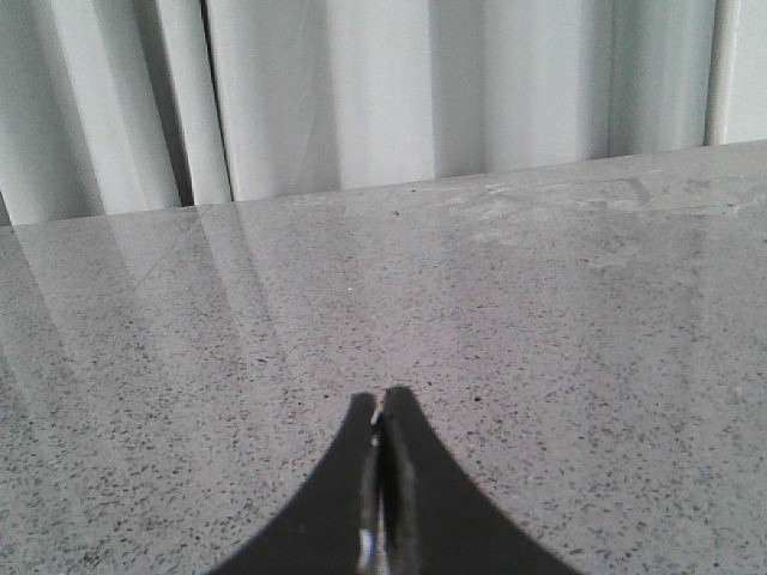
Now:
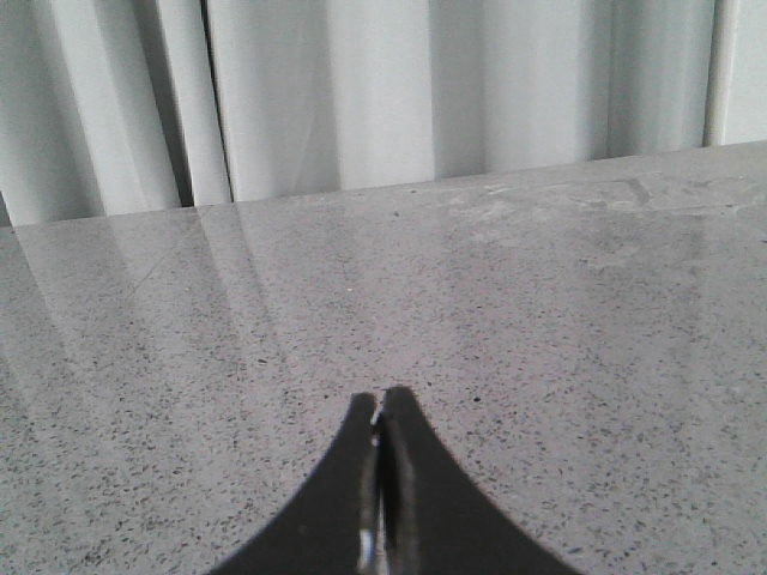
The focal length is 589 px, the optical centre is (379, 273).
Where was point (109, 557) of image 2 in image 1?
[108, 558]
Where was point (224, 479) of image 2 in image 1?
[224, 479]
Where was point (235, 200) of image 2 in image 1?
[235, 200]
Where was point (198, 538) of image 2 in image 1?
[197, 538]
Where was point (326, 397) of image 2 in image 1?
[326, 396]
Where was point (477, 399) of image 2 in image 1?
[477, 399]
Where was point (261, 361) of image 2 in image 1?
[261, 360]
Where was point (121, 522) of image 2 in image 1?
[120, 523]
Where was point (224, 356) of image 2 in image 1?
[224, 355]
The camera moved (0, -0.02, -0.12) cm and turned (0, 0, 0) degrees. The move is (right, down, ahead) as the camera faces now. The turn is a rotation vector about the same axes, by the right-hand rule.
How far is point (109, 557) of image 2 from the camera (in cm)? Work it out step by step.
In image 1: (108, 558)
Lens distortion: small
With the camera's turn undone = (108, 558) rotated by (0, 0, 0) degrees = (108, 558)
Disparity in x = 108 − 109 = -1 px, too small to triangulate
Estimated depth ≈ 22.0 cm
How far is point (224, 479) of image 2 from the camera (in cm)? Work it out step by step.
In image 1: (224, 479)
Lens distortion: small
With the camera's turn undone = (224, 479) rotated by (0, 0, 0) degrees = (224, 479)
Disparity in x = 224 − 224 = 0 px, too small to triangulate
Estimated depth ≈ 25.1 cm
